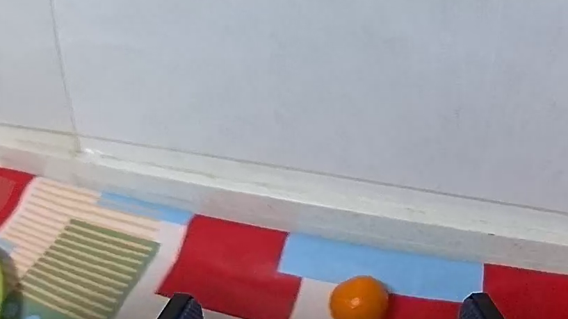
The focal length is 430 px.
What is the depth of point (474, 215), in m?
0.326
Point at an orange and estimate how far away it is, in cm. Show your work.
Pixel: (360, 299)
Edges: (330, 310), (388, 296)
Size in pixels = √((388 − 330)² + (310 − 296)²) = 60 px
True size ≈ 4.0 cm
Distance from the camera = focal length × true size / size in pixels = 430 × 4.0 / 60 = 28.7 cm
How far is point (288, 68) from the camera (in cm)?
29.7
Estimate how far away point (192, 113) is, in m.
0.336
